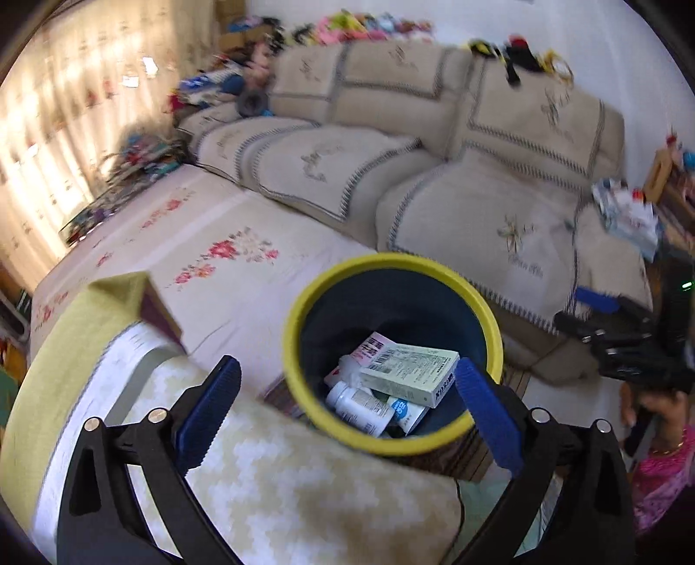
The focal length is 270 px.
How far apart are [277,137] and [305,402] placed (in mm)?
1343

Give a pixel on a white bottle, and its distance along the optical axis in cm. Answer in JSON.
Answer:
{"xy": [358, 404], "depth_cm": 30.7}

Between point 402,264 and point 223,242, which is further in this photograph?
point 223,242

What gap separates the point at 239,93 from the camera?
1495 millimetres

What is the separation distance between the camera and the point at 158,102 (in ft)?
4.978

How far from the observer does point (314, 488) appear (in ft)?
0.462

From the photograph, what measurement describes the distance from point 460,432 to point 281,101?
1.996 m

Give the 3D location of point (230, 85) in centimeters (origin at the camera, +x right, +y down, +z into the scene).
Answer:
(-84.5, -148.4, 143.1)

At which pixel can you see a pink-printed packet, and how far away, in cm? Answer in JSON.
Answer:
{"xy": [373, 347], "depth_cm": 40.8}

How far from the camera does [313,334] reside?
1.028 ft

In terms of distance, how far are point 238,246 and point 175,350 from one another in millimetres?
930

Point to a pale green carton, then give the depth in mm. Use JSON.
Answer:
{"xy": [411, 373], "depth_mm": 306}

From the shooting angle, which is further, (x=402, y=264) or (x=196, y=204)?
(x=196, y=204)

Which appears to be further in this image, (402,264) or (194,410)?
(402,264)

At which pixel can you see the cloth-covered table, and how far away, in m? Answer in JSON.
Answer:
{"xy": [278, 491], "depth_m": 0.139}

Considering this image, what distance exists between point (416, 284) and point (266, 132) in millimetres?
1340

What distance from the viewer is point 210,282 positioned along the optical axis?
947 millimetres

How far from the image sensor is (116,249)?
3.766ft

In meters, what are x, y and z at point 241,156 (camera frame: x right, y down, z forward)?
(-0.534, -0.671, 1.195)

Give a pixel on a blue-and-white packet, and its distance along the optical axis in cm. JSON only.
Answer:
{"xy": [406, 412], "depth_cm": 31.9}

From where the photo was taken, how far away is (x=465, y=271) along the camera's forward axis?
0.706 meters

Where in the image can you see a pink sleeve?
(664,473)

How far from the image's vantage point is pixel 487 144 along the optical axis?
0.900 meters
